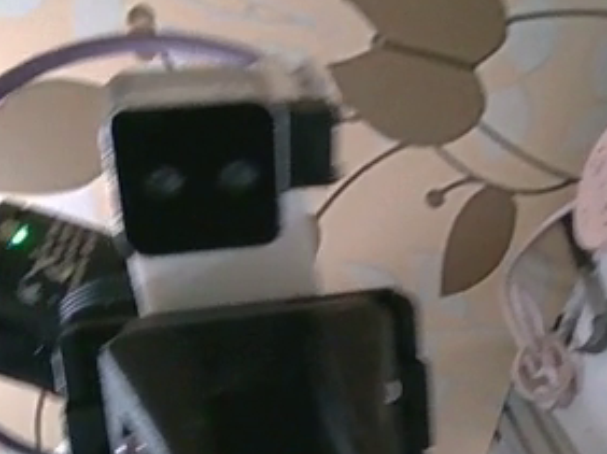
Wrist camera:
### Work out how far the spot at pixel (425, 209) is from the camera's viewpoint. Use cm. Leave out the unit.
75.6

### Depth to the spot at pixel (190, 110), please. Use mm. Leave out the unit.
191

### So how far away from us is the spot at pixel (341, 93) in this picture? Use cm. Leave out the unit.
72.4

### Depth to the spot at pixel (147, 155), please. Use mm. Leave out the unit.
195

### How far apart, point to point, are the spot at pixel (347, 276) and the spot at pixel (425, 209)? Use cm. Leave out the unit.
9.4

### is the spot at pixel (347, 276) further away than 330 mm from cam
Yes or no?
Yes

